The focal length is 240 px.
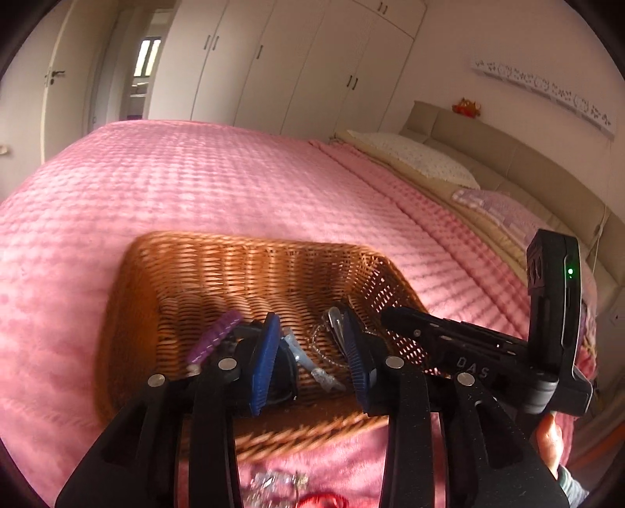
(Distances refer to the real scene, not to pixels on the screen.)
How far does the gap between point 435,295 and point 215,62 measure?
6.430ft

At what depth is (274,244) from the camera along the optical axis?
0.25m

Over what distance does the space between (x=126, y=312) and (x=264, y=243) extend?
0.15m

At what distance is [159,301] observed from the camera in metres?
0.20

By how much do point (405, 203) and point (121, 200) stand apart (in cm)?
79.6

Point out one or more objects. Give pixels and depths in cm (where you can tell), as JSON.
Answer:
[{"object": "brown woven wicker basket", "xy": [250, 258], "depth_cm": 24.0}, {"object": "purple coiled hair tie", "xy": [215, 338]}, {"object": "tangled silver chain", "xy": [325, 352]}, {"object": "translucent pale-blue hair clip", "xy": [302, 356], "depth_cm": 18.9}]

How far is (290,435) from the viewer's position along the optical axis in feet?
0.35

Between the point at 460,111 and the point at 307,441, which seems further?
the point at 460,111

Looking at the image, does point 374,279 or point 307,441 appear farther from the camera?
point 374,279

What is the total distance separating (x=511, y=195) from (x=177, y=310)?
1453 millimetres

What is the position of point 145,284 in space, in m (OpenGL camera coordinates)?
(-0.147, -0.023, -0.175)

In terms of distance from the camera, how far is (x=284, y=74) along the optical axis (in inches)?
58.68

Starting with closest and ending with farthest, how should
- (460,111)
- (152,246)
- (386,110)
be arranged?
(152,246), (460,111), (386,110)

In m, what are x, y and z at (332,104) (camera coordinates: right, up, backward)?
(0.176, 1.361, -1.816)

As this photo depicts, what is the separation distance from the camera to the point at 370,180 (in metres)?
0.88

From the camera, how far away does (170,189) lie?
0.38 metres

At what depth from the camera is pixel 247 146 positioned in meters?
0.76

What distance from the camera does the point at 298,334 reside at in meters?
0.23
